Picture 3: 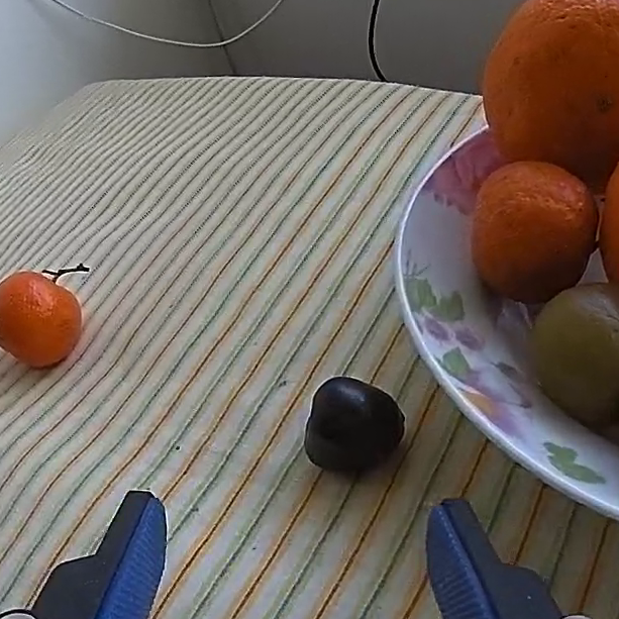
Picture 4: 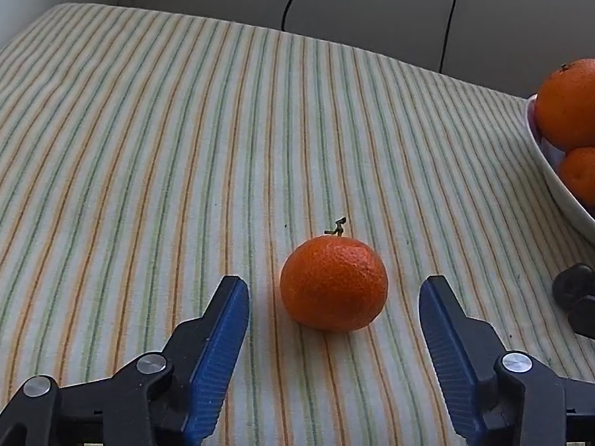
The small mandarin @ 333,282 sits 12.7 centimeters from the camera.
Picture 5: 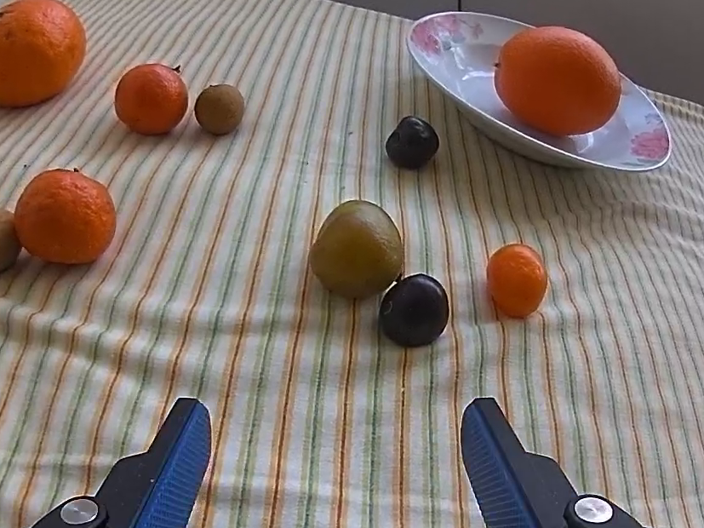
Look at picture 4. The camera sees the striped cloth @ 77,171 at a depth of 15.5 centimeters.
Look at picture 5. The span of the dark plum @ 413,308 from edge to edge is 2.5 centimeters.
